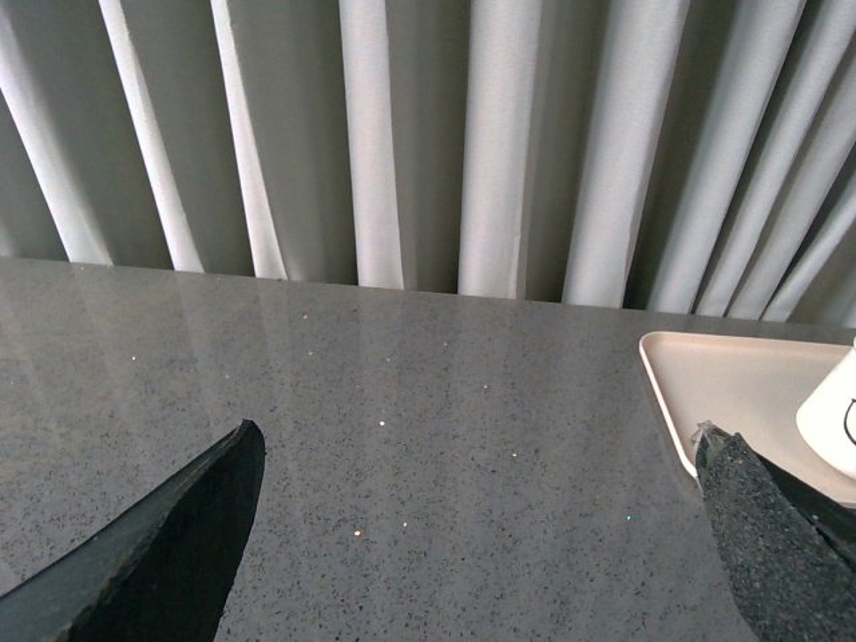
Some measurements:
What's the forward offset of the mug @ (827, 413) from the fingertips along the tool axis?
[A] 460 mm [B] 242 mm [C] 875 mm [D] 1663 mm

B

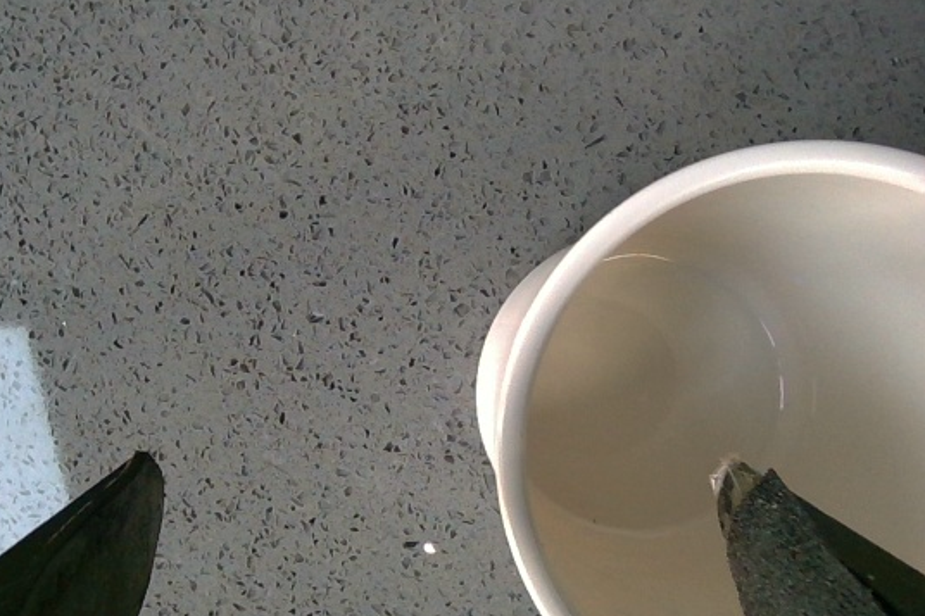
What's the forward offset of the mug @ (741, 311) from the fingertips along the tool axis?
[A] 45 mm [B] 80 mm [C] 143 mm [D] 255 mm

B

